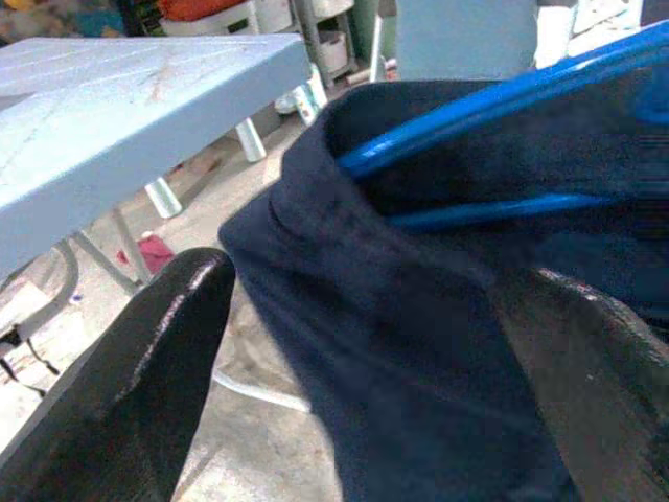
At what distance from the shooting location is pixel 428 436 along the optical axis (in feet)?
0.417

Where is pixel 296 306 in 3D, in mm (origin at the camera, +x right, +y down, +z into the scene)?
(-12, 16, 123)

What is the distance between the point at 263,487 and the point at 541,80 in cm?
90.6

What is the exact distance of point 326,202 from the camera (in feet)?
0.319

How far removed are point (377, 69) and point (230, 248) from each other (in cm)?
98.6

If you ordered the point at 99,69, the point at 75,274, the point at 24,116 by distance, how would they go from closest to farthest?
the point at 24,116
the point at 99,69
the point at 75,274

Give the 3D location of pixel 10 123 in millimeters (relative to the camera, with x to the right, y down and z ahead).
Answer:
(-332, -130, 425)

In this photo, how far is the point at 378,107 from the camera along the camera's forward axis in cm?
11.1

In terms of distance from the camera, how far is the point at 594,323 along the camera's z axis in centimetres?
7.2

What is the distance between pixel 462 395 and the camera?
119 millimetres

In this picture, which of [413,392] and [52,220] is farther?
[52,220]

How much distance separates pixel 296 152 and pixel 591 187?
0.088m

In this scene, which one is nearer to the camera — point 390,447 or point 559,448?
point 559,448

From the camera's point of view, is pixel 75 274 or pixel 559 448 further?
pixel 75 274

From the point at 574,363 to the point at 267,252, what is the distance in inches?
3.07

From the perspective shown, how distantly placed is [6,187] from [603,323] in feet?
1.201

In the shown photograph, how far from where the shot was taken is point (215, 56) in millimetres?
446

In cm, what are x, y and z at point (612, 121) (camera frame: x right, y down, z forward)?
(7.7, -3.7, 11.9)

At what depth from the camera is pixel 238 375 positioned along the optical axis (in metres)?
1.015

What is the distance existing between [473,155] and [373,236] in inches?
1.71

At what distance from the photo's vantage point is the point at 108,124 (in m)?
0.359

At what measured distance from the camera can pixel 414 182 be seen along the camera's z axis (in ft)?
0.390

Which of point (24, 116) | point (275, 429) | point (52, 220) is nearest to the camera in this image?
point (52, 220)
